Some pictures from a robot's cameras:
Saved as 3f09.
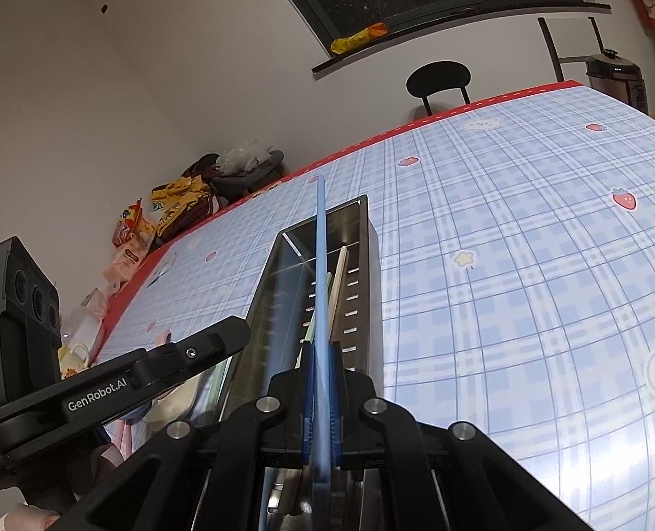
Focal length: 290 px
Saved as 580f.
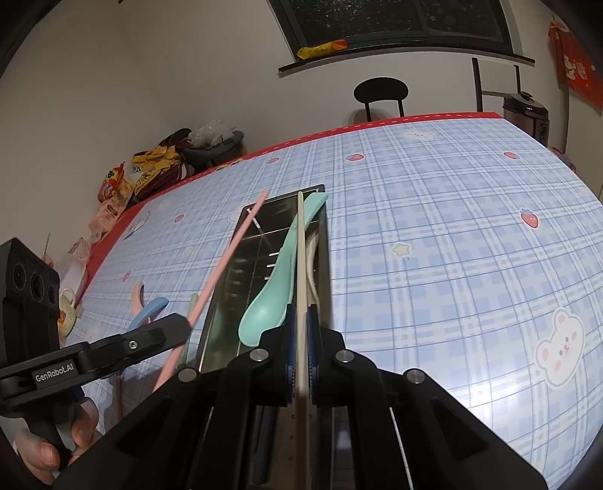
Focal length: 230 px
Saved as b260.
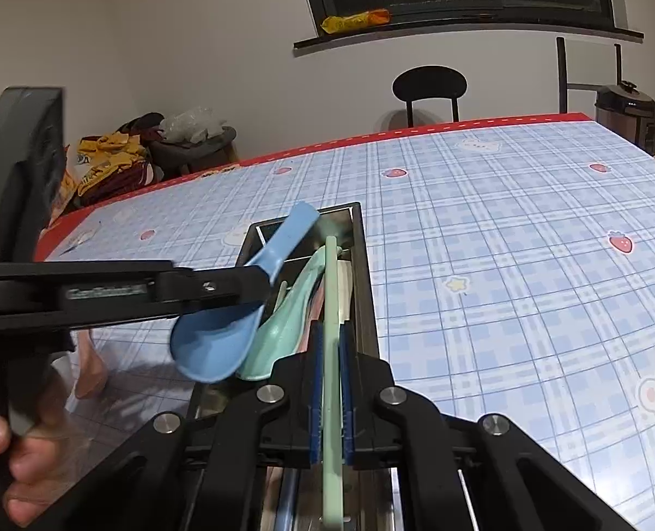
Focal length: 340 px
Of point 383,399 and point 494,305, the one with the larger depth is point 494,305.
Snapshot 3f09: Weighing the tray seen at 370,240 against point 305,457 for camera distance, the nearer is point 305,457.
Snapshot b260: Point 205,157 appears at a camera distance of 112.4 cm.
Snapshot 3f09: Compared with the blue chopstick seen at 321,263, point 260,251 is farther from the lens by 22.8 cm.
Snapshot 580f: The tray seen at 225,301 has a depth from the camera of 18.9 cm.
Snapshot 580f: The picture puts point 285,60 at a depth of 86.4 cm.
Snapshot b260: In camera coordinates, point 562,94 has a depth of 99.0 cm.
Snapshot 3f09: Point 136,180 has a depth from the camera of 100.2 cm.
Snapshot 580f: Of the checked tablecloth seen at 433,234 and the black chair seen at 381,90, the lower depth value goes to the checked tablecloth.
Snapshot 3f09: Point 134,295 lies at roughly 61.3 cm from the camera.
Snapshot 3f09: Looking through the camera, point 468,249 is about 19.8 cm away.
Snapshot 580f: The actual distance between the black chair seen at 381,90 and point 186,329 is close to 106.8 cm.
